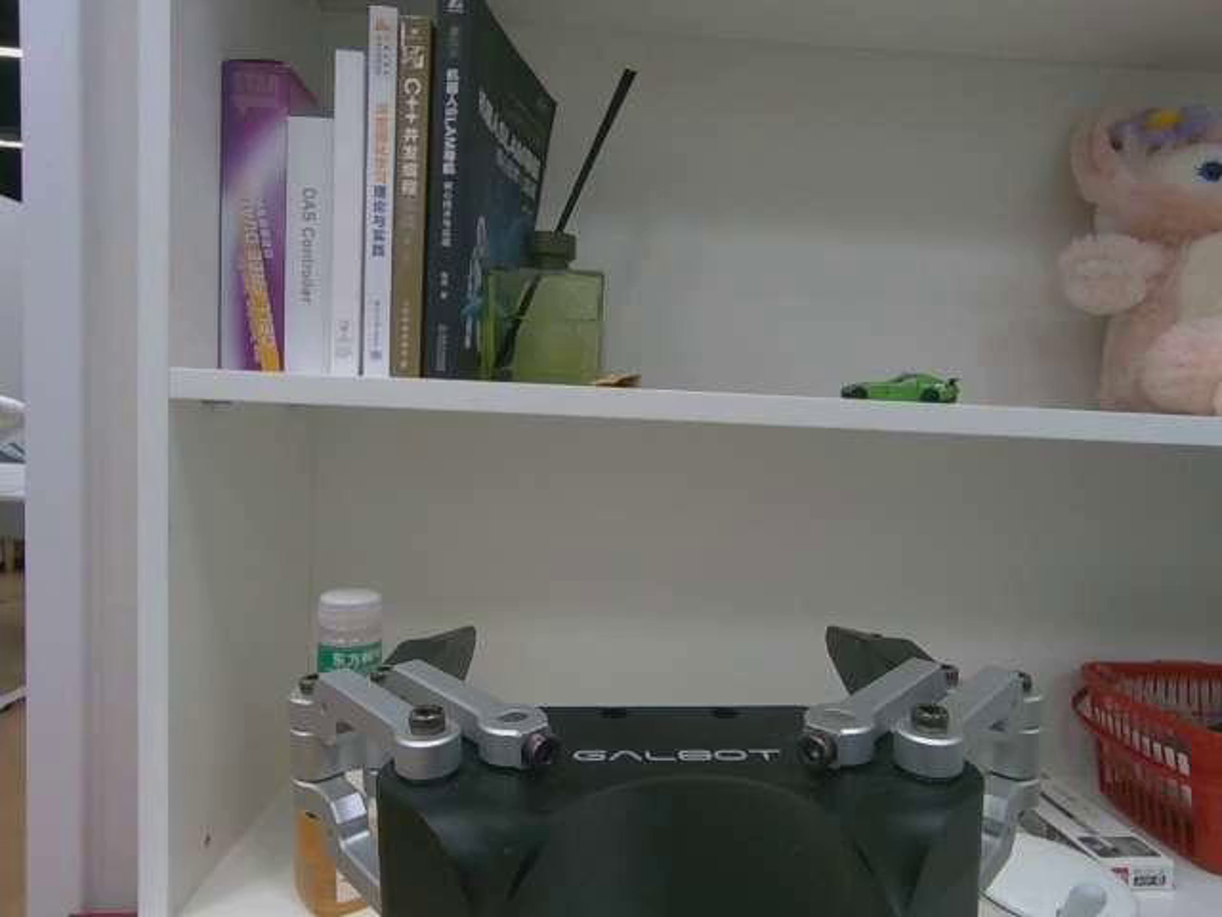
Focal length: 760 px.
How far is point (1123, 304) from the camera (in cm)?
59.2
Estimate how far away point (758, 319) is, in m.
0.688
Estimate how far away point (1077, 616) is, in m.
0.720
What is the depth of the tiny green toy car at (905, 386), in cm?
51.9
